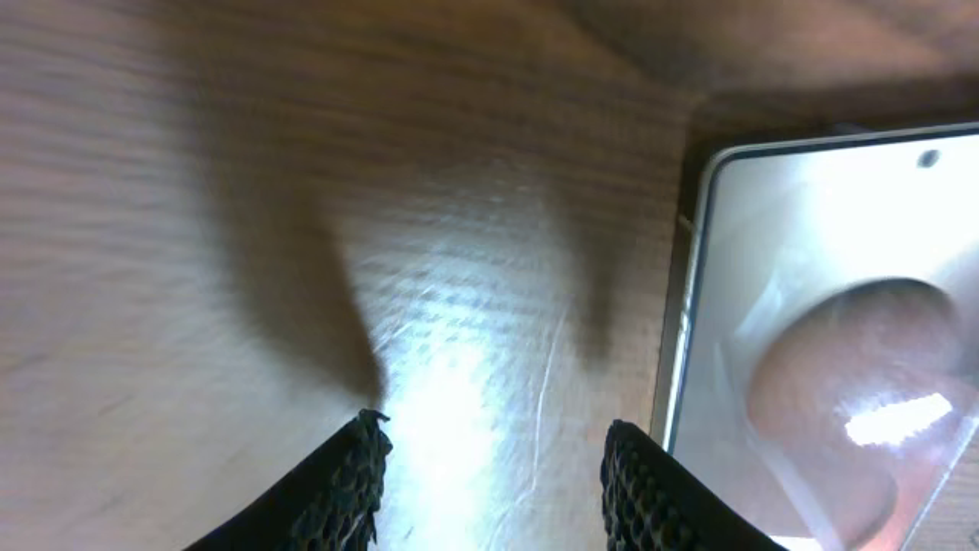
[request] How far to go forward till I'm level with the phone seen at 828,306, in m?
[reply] 0.021 meters
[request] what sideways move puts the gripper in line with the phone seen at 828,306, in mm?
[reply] Right 73 millimeters
